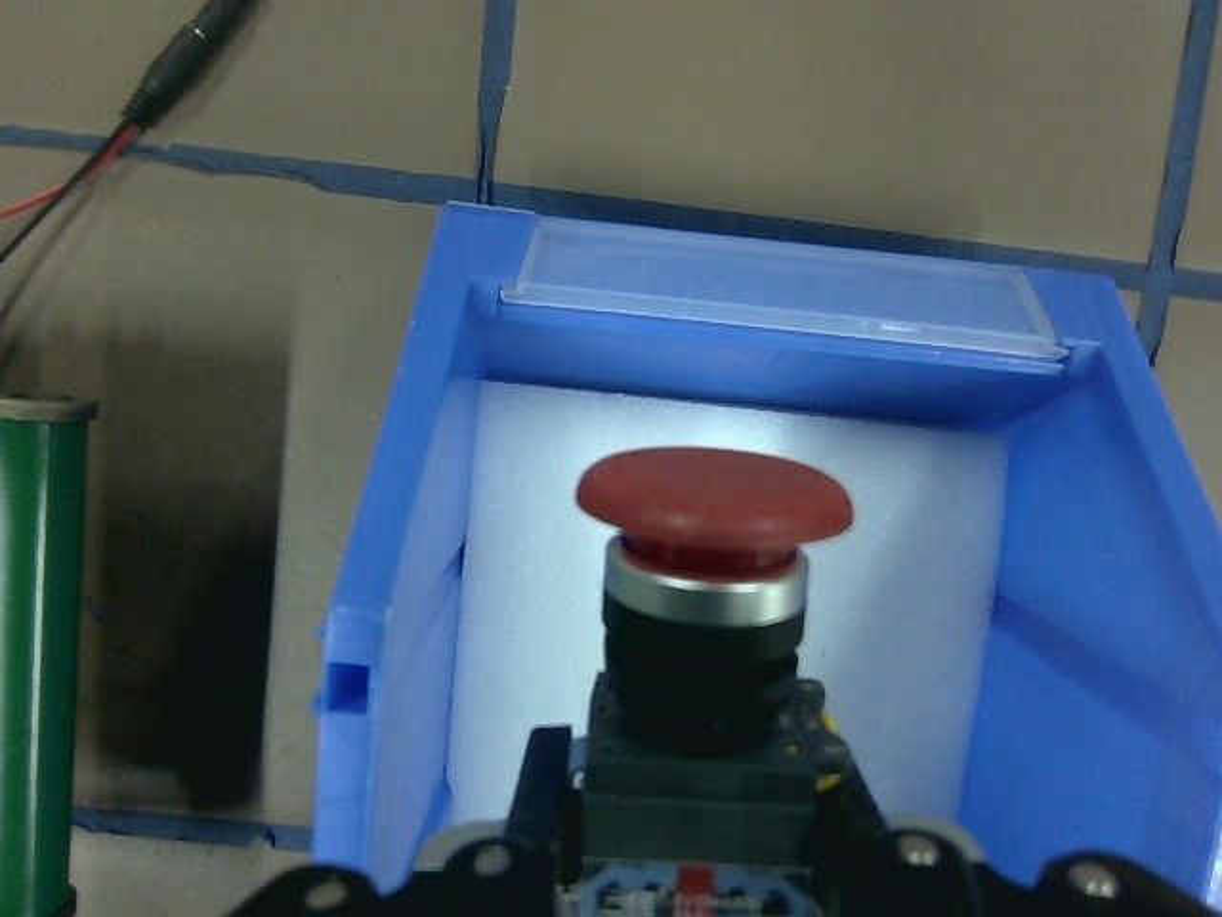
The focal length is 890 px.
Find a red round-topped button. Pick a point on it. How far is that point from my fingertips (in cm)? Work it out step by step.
Where the fingertips would meet: pixel (680, 778), depth ≈ 16.0 cm
Red round-topped button: pixel (694, 511), depth ≈ 13.3 cm
Forward = object depth − fingertip depth = 13.3 − 16.0 = -2.7 cm
Right of the fingertips ≈ 0.0 cm
Down from the fingertips ≈ -5.0 cm
Total distance = √(forward² + right² + down²) = √((-2.7)² + 0.0² + (-5.0)²) = 5.7 cm
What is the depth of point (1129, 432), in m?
0.23
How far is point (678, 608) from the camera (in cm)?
13.2
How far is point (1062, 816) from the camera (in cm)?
24.5
